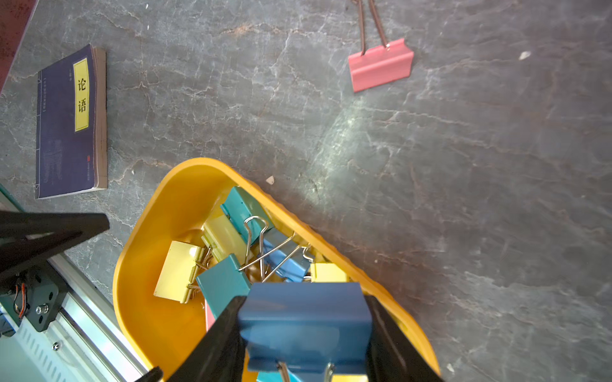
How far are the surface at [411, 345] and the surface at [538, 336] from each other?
18.3 centimeters
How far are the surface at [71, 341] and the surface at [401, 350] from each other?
42.5 centimeters
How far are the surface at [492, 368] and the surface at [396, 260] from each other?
10.1 centimeters
